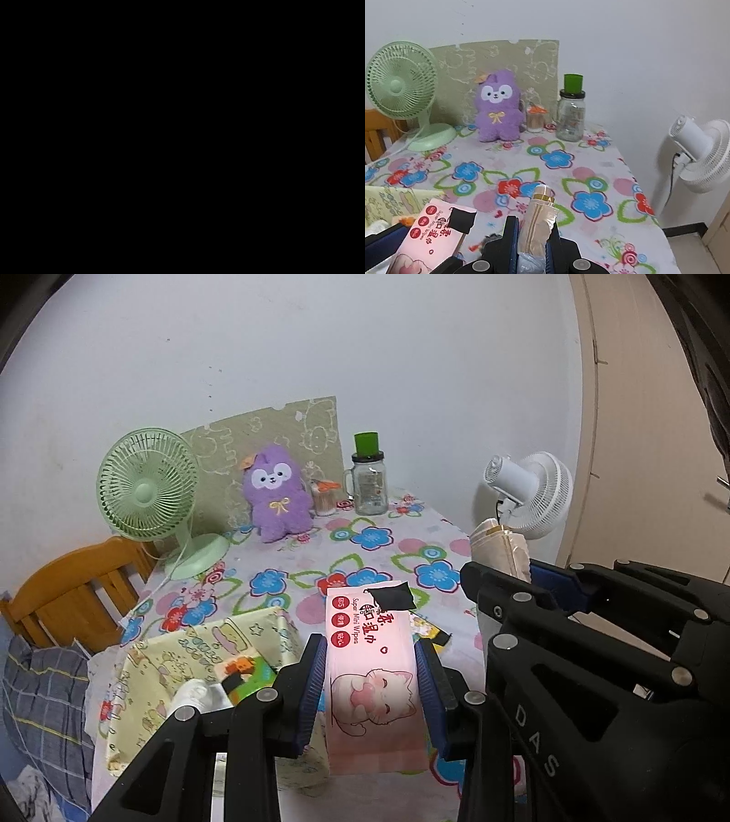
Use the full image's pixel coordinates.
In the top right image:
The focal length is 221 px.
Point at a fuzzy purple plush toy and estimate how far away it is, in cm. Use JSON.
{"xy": [498, 105], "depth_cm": 60.8}
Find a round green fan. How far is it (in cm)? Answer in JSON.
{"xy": [402, 88], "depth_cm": 46.0}
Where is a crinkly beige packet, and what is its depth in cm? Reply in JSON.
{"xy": [536, 226], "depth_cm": 10.4}
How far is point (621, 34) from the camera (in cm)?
58.3
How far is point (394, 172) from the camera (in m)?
0.512
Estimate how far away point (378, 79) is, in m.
0.439
